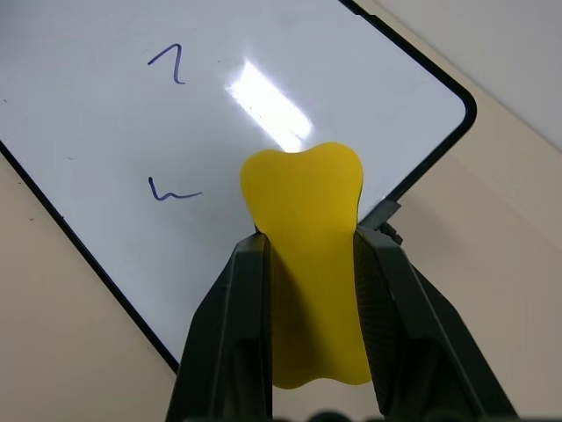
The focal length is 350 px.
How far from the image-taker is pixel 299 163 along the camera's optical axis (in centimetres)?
10.6

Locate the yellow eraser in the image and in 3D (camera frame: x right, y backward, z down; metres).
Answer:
[307,229], at (0.009, -0.099, 0.005)

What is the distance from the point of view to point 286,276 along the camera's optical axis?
95 millimetres

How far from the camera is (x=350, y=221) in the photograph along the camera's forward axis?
101mm

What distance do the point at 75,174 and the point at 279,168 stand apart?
0.12m

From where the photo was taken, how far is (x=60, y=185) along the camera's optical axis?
16.9 centimetres

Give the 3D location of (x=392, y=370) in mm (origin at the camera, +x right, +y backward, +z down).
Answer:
(22, -67, 31)

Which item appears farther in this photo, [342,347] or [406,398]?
[342,347]

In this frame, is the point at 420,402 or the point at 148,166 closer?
the point at 420,402

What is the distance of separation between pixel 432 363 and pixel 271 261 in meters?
0.05

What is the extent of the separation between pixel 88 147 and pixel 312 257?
0.13m

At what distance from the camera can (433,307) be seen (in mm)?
65

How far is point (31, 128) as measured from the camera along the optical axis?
175mm

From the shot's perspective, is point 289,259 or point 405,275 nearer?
point 405,275

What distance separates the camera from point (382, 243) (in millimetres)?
83

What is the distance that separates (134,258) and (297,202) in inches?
3.74

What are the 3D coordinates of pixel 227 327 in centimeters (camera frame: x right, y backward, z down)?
(-0.9, -6.2, 2.1)

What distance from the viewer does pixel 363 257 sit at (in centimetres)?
8.6
